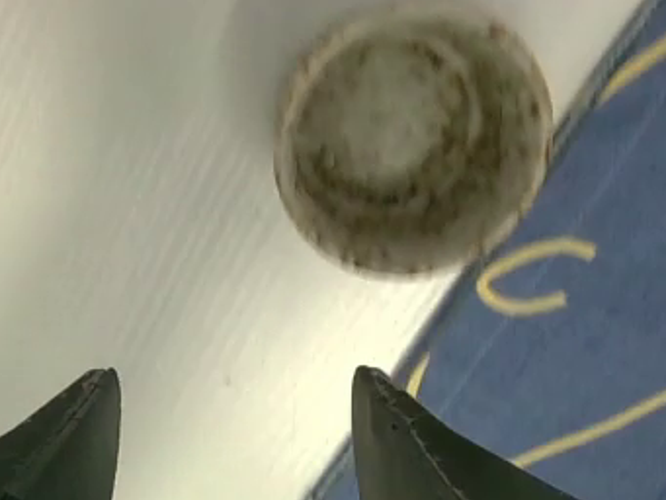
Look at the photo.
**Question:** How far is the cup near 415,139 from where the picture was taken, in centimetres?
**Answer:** That's 23.3 cm.

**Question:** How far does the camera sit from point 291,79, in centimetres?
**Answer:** Roughly 22.6 cm.

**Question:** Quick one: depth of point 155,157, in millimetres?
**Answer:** Depth: 228 mm.

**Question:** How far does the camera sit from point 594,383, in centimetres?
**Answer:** Point 594,383 sits about 27.8 cm away.

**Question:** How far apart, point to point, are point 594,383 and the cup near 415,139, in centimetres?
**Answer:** My estimate is 11.3 cm.

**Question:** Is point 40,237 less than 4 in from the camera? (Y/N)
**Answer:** N

